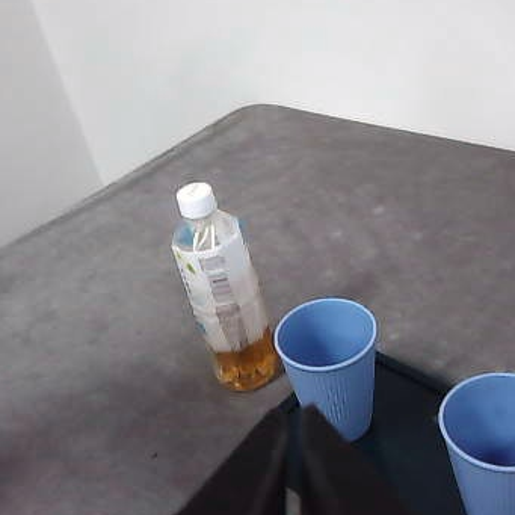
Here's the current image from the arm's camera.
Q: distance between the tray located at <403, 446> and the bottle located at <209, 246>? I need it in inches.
My estimate is 9.3 in.
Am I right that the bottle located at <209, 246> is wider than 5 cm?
Yes.
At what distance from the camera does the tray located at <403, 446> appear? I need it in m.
I'd estimate 0.575 m.
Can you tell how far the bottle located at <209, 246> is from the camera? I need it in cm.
Close to 57.7 cm.
